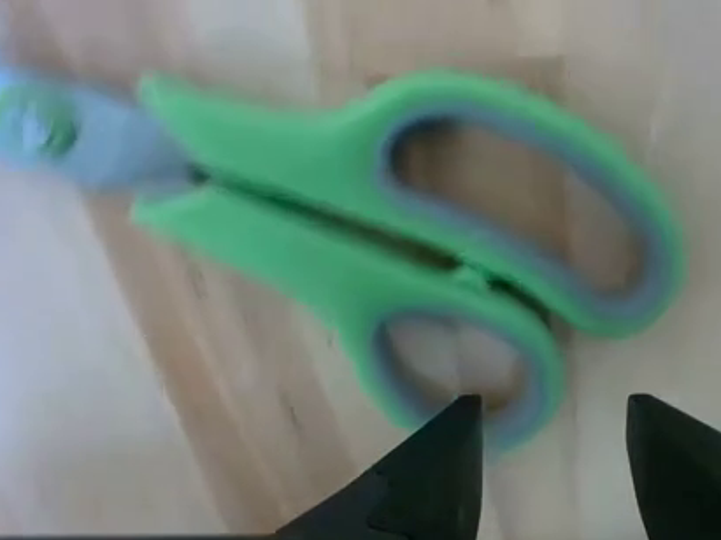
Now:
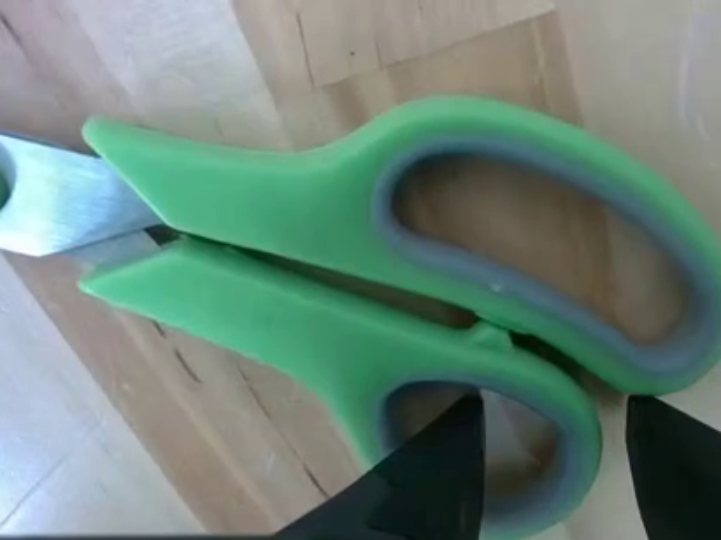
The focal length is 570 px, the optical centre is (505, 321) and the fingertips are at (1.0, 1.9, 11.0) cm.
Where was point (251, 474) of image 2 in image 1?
[228, 378]
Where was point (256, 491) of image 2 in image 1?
[229, 395]
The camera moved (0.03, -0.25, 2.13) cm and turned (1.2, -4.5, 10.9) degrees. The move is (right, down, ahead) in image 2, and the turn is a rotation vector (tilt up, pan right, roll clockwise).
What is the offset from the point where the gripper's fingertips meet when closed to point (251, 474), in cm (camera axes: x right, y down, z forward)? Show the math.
Same point in image 1: (228, 378)
Lens distortion: small
With the camera's turn undone = (228, 378) rotated by (-1.2, 4.5, -10.9) degrees = (297, 434)
Disparity in x = 297 - 251 = 46 px
Pixels from centre = 297 - 505 = -208 px
Depth = (focal length · move right - pixels from centre · move ahead) / disparity = (570 · 0.03 - (-208) · 2.13) / 46 = (17.1 - (-443.04)) / 46 = 460.14 / 46 = 10.0 cm
Right of the camera = (x - centre x) · depth / focal length = (251 - 505) · 10.0 / 570 = -4.5 cm
Down from the camera = (y - centre y) · depth / focal length = (474 - 321) · 10.0 / 570 = 2.7 cm
From the fingertips = (right, down, depth) - fingertips = (-4.5, 2.7, 10.0) - (1.0, 1.9, 11.0) = (-5.5, 0.8, -1.0) cm
Would the fingertips close on that exact spot? no
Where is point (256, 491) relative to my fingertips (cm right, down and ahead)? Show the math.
Same point in image 1: (229, 395)
Lens distortion: small
With the camera's turn undone = (229, 395) rotated by (-1.2, 4.5, -10.9) degrees = (300, 450)
Disparity in x = 300 - 256 = 44 px
Pixels from centre = 300 - 505 = -205 px
Depth = (focal length · move right - pixels from centre · move ahead) / disparity = (570 · 0.03 - (-205) · 2.13) / 44 = (17.1 - (-436.65)) / 44 = 453.75 / 44 = 10.3 cm
Right of the camera = (x - centre x) · depth / focal length = (256 - 505) · 10.3 / 570 = -4.5 cm
Down from the camera = (y - centre y) · depth / focal length = (491 - 321) · 10.3 / 570 = 3.1 cm
From the fingertips = (right, down, depth) - fingertips = (-4.5, 3.1, 10.3) - (1.0, 1.9, 11.0) = (-5.5, 1.2, -0.7) cm
Would the fingertips close on that exact spot? no
